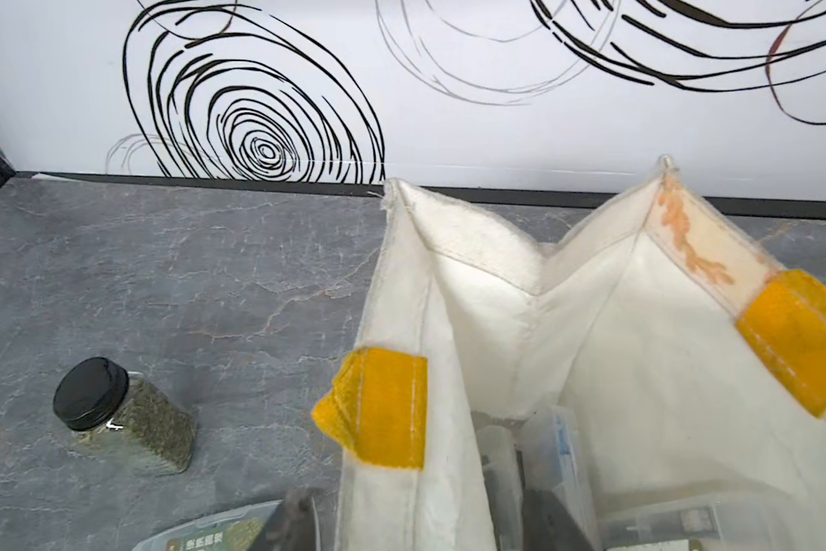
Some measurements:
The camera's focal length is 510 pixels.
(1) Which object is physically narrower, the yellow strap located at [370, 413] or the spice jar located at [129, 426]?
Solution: yellow strap
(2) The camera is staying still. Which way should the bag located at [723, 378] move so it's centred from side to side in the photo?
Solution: left
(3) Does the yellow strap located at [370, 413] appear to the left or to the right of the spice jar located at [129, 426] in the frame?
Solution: right
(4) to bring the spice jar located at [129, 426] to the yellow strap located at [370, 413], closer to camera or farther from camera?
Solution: closer
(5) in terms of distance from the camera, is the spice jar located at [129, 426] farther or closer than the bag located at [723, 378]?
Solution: farther
